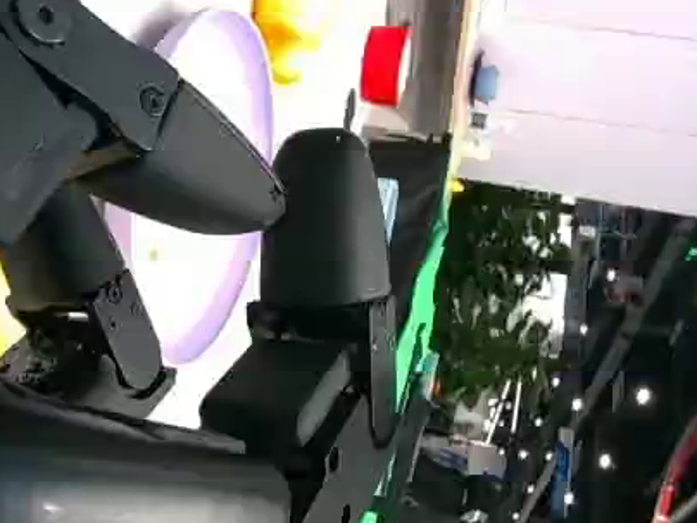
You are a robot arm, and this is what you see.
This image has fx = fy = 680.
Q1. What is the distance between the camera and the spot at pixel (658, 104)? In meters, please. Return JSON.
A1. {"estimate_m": 2.45}

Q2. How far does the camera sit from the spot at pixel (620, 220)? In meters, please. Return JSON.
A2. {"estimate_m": 4.86}

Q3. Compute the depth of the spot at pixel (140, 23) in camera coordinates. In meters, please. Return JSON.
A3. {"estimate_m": 0.32}

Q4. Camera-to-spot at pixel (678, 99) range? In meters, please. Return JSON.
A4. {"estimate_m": 2.42}

